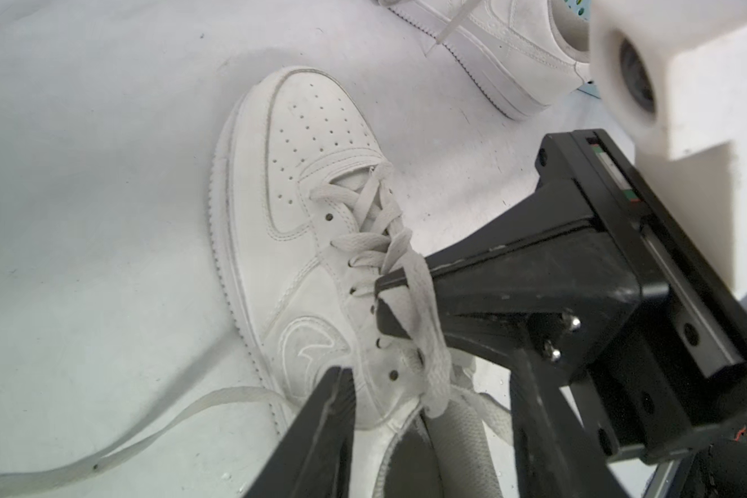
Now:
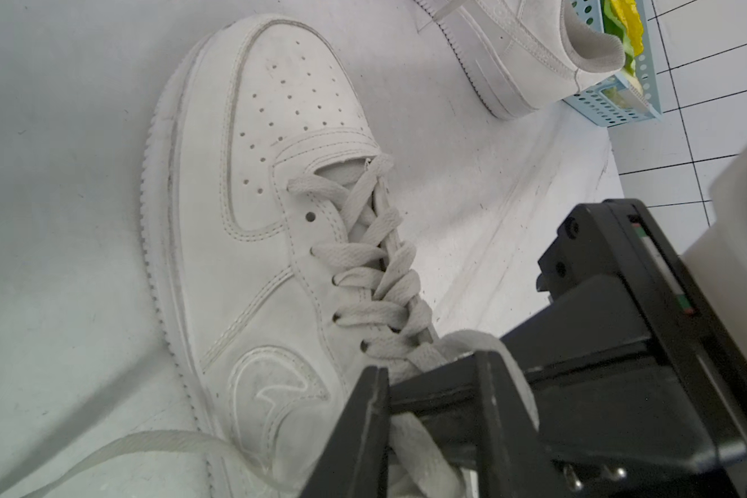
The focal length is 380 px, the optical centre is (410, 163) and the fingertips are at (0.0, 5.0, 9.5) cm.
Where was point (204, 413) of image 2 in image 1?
[265, 373]
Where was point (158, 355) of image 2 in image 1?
[231, 338]
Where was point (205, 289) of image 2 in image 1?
[258, 280]
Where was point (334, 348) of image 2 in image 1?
[352, 313]
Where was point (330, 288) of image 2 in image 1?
[347, 269]
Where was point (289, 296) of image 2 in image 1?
[317, 278]
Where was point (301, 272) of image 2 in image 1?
[325, 259]
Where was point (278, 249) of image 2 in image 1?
[307, 244]
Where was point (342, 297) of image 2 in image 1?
[356, 275]
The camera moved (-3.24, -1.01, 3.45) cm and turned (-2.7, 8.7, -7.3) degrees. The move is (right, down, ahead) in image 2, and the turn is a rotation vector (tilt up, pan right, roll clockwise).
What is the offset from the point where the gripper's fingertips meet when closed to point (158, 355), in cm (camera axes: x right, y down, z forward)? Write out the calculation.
Match in image 1: (231, 338)
Lens distortion: small
Without the rotation = (231, 338) rotated by (2.7, -8.7, 7.3) degrees = (137, 302)
Disparity in y = 302 − 355 = -53 px
Pixels from centre = 302 − 163 = 139 px
Depth = (focal length × move down − pixels from centre × move ahead) ÷ disparity = (380 × (-1.01) − 139 × 3.45) ÷ (-53) = (-383.8 − 479.55) ÷ (-53) = -863.35 ÷ (-53) = 16.3 cm
Right of the camera ≈ -10.9 cm
Down from the camera ≈ 7.8 cm
From the fingertips = (right, down, depth) − fingertips = (-10.9, 7.8, 16.3) − (0.0, 5.0, 9.5) = (-10.9, 2.8, 6.8) cm
Between the fingers? no
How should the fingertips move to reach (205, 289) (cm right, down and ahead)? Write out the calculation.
Match in image 1: (258, 280)
Lens distortion: small
Without the rotation = (258, 280) rotated by (2.7, -8.7, 7.3) degrees = (175, 244)
Disparity in y = 244 − 289 = -45 px
Pixels from centre = 244 − 163 = 81 px
Depth = (focal length × move down − pixels from centre × move ahead) ÷ disparity = (380 × (-1.01) − 81 × 3.45) ÷ (-45) = (-383.8 − 279.45) ÷ (-45) = -663.25 ÷ (-45) = 14.7 cm
Right of the camera ≈ -8.0 cm
Down from the camera ≈ 4.6 cm
From the fingertips = (right, down, depth) − fingertips = (-8.0, 4.6, 14.7) − (0.0, 5.0, 9.5) = (-8.0, -0.4, 5.2) cm
Between the fingers? no
